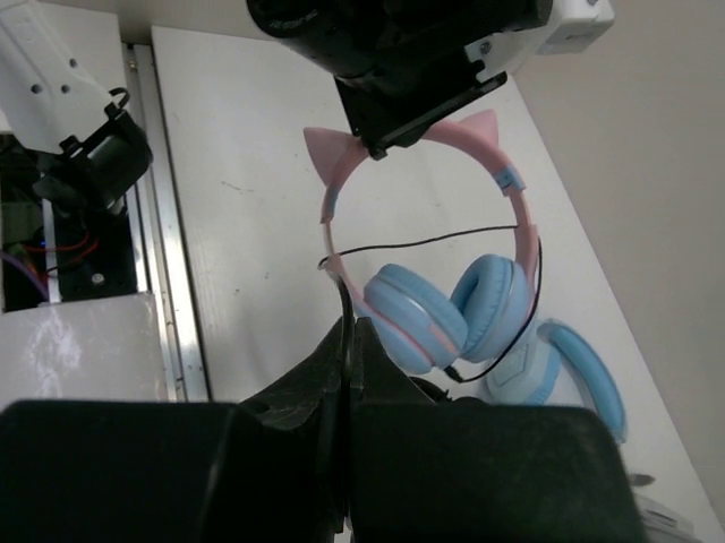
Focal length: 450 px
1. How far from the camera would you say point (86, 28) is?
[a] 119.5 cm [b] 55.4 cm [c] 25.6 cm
[b]
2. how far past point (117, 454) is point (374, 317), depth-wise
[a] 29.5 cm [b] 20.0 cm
[a]
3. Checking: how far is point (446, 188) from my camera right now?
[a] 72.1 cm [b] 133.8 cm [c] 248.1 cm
[a]
